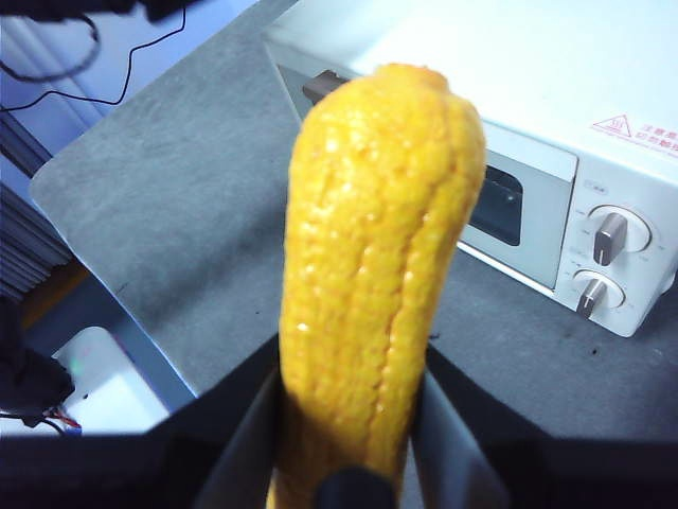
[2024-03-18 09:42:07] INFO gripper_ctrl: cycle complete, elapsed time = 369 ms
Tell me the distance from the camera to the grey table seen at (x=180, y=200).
635 mm.

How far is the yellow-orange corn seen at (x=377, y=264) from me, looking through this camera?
86 mm.

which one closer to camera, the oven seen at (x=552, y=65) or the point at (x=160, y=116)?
The oven seen at (x=552, y=65).

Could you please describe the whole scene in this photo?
A bright yellow ear of corn is held up close to the camera, above a grey tabletop. Behind it on the right sits a white toaster oven with control knobs on its front. Dark cables and a white object can be seen towards the left side.

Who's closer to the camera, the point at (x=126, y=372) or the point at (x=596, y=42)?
The point at (x=596, y=42).

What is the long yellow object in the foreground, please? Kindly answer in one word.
Corn

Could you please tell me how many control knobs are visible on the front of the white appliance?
There are two control knobs visible on the front of the appliance.

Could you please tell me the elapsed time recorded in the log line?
The recorded elapsed time is 369 ms.

